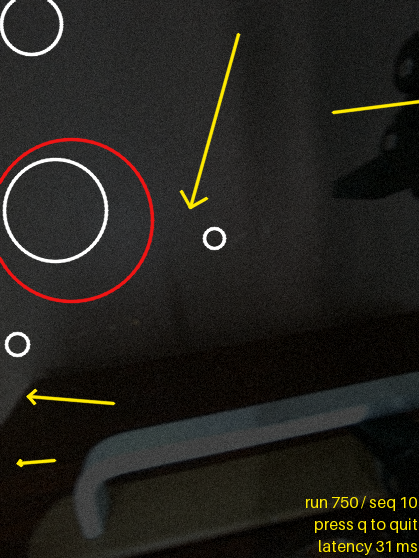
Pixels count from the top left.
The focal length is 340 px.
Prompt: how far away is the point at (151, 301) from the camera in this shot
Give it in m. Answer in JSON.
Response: {"result_m": 0.258}

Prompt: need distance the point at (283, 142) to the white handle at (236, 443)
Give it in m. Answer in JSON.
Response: {"result_m": 0.197}

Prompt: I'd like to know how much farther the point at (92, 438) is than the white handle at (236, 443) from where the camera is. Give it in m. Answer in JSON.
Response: {"result_m": 0.049}

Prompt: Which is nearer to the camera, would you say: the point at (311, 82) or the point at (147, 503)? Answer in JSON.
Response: {"result": "point at (147, 503)"}

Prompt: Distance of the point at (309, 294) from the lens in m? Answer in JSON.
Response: {"result_m": 0.274}

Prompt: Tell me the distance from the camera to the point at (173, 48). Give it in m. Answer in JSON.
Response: {"result_m": 0.211}

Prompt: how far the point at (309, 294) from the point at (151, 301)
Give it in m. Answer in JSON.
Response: {"result_m": 0.126}

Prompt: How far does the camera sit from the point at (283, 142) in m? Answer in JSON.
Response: {"result_m": 0.237}

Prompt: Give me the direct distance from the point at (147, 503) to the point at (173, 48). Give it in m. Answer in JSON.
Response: {"result_m": 0.247}

